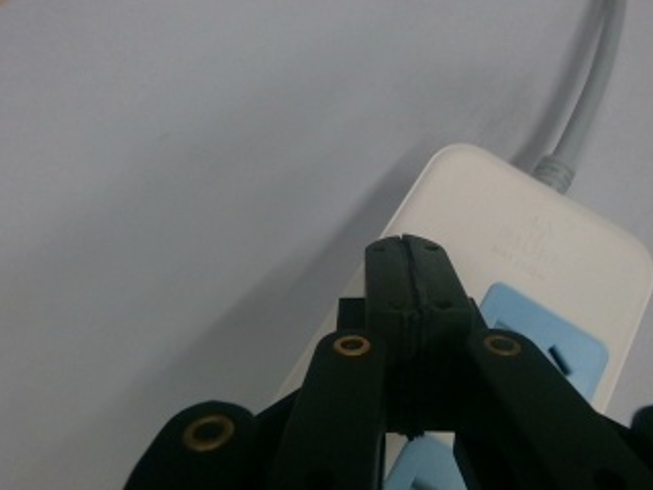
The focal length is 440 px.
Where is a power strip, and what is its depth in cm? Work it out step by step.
Location: (558, 272)
Edge pixels: (422, 174), (634, 338)
Size in pixels = sqrt((634 - 422)**2 + (338 - 174)**2) = 268 px
Real size ~ 7.1 cm
Distance = focal length * real size / size in pixels = 440 * 7.1 / 268 = 11.7 cm
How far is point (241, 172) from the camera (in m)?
0.152
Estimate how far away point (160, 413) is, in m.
0.128
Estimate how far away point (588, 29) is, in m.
0.183
